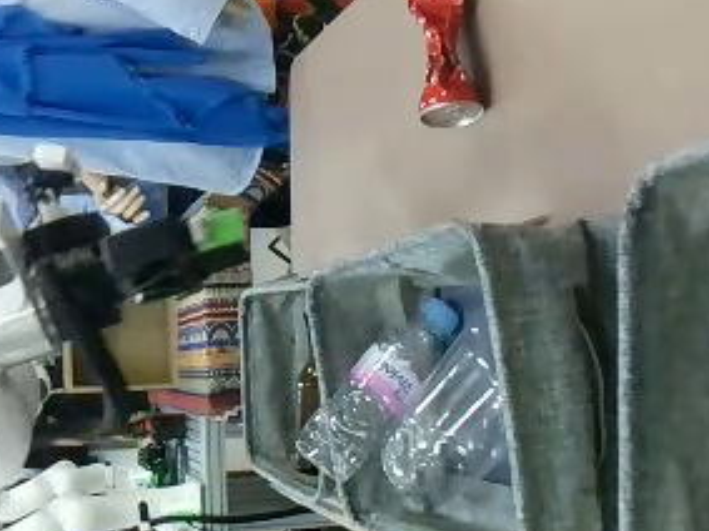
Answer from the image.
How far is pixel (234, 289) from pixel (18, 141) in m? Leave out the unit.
1.2
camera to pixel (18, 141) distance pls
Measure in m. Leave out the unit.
1.2
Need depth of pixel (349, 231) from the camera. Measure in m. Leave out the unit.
1.0
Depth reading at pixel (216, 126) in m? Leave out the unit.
1.3
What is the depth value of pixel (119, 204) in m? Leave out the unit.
1.4
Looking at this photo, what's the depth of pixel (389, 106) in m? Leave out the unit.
0.9
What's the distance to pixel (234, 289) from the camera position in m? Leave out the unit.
2.4
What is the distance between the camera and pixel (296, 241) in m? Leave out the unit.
1.2
